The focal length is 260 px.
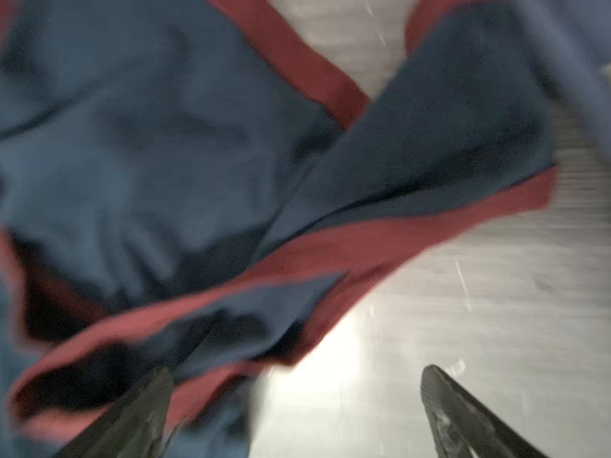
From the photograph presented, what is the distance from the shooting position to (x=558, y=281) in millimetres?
122

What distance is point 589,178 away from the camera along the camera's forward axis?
0.11 metres

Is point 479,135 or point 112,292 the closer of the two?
point 479,135

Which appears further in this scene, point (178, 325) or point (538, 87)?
point (178, 325)

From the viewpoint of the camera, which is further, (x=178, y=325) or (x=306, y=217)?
(x=178, y=325)

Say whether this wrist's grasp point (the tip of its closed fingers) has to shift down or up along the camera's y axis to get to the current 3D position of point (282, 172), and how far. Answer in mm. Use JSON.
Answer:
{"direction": "up", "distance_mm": 76}

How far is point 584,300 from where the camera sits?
0.400 feet

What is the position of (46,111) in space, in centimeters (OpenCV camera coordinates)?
(-13.1, -5.6, 12.8)

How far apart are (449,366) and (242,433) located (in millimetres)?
141

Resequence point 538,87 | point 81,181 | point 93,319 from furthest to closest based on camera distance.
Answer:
point 93,319 > point 81,181 > point 538,87

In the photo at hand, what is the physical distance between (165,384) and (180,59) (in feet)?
0.41

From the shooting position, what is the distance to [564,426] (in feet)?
0.46

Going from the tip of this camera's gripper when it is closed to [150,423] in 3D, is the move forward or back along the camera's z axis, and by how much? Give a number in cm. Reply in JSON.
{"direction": "back", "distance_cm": 2.4}

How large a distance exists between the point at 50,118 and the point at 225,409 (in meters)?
0.17

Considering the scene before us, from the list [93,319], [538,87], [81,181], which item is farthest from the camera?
[93,319]

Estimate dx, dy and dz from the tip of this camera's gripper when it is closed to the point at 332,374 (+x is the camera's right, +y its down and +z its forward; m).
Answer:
(0.018, 0.032, 0.062)

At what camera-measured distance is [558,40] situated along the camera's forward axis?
0.323 feet

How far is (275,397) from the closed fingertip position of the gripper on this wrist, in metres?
0.09

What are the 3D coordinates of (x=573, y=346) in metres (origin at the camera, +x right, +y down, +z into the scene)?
(0.133, 0.054, 0.128)

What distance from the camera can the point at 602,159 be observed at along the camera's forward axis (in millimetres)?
107

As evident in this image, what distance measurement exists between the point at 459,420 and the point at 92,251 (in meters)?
0.18

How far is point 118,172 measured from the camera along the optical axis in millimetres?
130

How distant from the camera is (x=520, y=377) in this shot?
137 millimetres

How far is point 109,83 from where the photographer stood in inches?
4.89

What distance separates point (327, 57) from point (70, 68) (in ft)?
0.41

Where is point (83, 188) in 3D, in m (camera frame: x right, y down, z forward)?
(-0.116, -0.020, 0.133)

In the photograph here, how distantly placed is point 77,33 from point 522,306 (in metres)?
0.25
